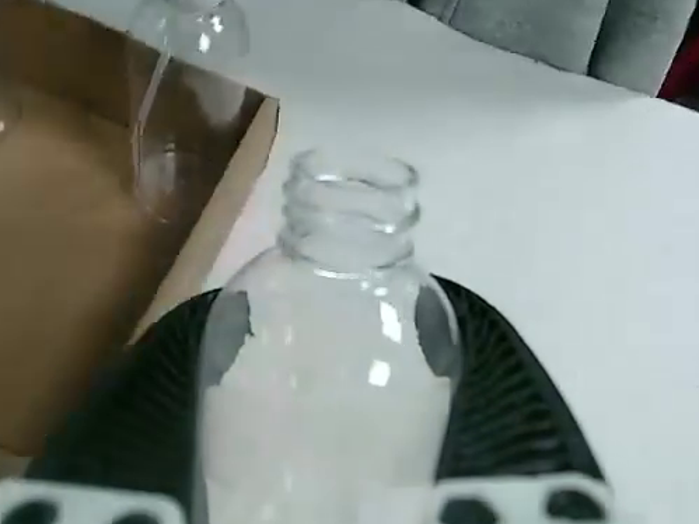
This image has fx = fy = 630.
- In this picture, how far from the camera is the spot at (x=128, y=287)? Measure in m.
= 0.265
- Out of the spot at (x=181, y=401) and the spot at (x=467, y=84), which one is the farther away?
= spot at (x=467, y=84)
- Find the real distance, not the image one, between the spot at (x=698, y=415) and the spot at (x=467, y=84). Measure in m.
= 0.237
- Compared with the spot at (x=586, y=401), is the spot at (x=290, y=44) closer to the camera? Answer yes or no.
= No.
- How much distance separates the camera from the spot at (x=698, y=415)? Measure in m.
= 0.310
